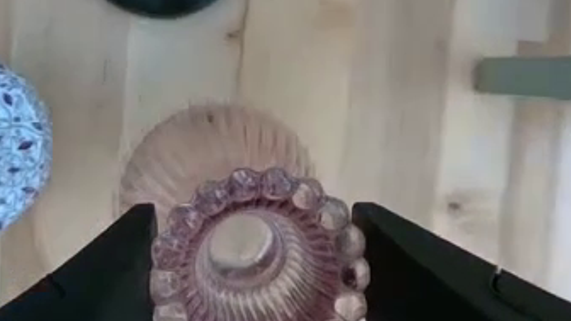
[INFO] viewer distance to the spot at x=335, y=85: 0.23 m
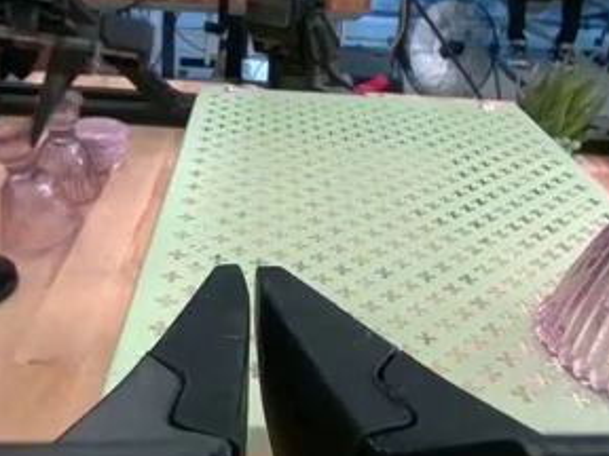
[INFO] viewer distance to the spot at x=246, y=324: 0.09 m
